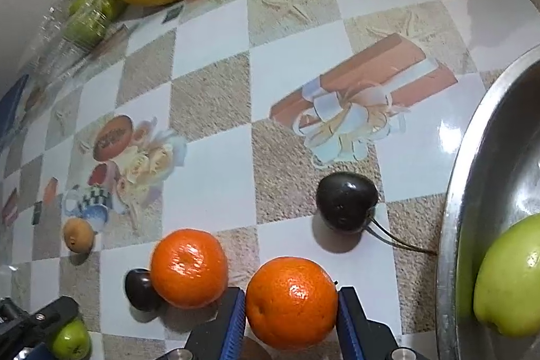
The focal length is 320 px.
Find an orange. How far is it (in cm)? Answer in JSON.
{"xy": [292, 299], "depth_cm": 10.5}
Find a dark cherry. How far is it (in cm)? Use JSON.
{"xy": [345, 196], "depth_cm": 13.2}
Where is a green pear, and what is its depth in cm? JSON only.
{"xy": [524, 275], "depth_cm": 8.8}
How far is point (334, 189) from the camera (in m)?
0.134
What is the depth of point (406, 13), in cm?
16.1
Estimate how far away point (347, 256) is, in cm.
14.7
